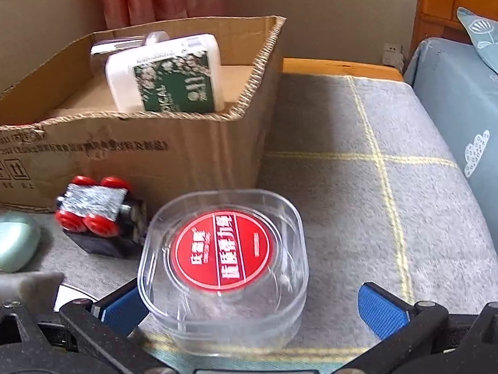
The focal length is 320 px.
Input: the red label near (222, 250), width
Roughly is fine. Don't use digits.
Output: four centimetres
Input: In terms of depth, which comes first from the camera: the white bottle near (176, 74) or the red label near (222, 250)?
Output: the red label
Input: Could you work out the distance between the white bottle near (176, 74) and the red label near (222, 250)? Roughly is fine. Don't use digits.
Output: fifteen centimetres
